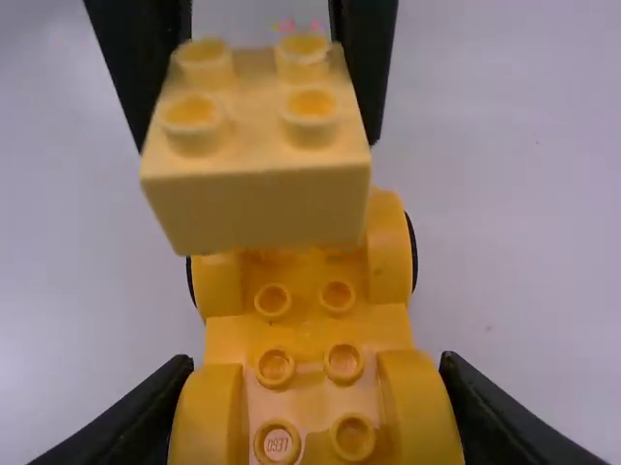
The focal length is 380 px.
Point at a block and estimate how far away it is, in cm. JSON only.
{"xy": [257, 155], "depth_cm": 5.3}
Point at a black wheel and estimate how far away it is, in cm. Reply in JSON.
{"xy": [410, 228], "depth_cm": 10.4}
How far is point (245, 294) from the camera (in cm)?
9.8
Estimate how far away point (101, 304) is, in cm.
12.1
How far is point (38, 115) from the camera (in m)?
0.175
